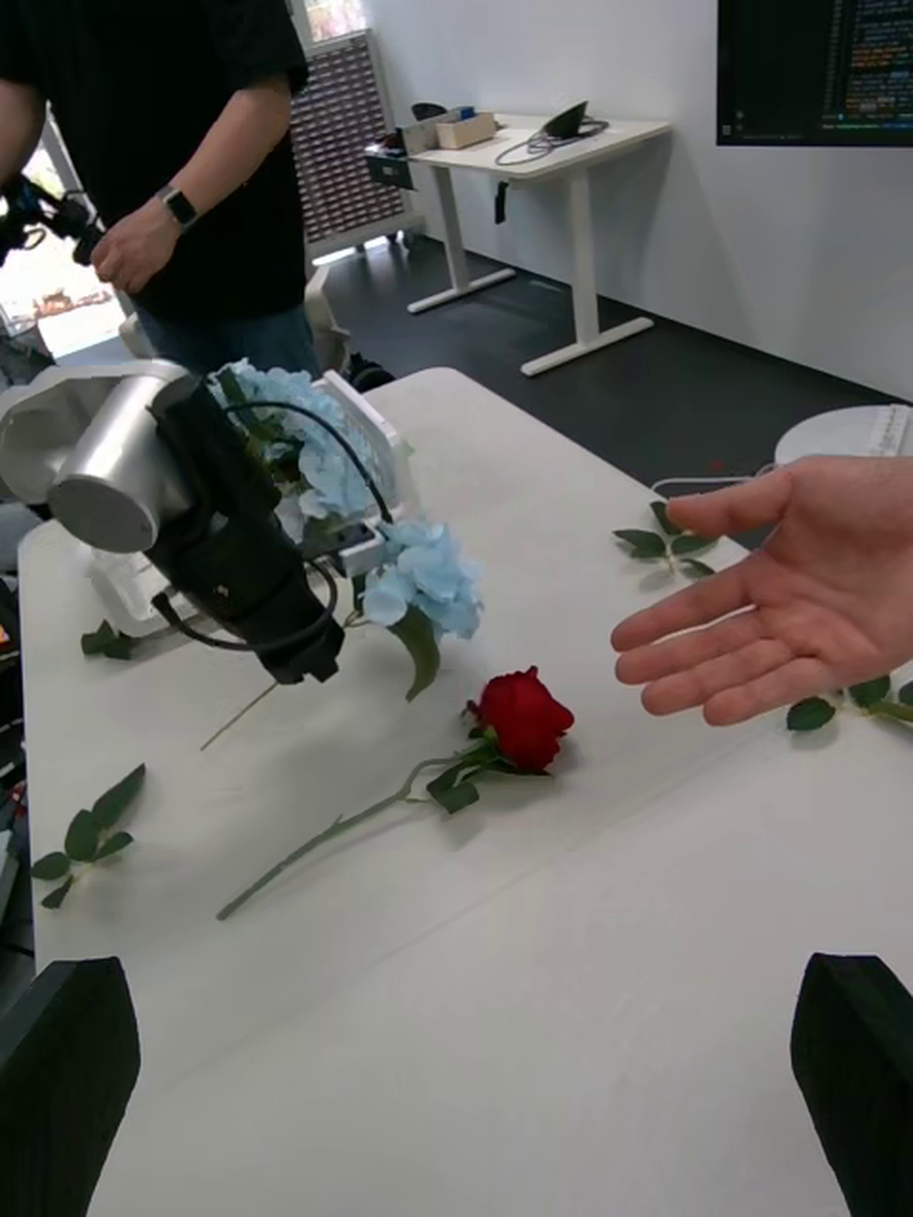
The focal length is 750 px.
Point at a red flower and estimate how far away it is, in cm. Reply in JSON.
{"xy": [527, 725], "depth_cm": 58.0}
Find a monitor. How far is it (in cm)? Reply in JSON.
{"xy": [813, 73], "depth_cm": 158.7}
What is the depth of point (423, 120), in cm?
287.6
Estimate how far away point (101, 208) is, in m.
1.273
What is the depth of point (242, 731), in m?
0.703
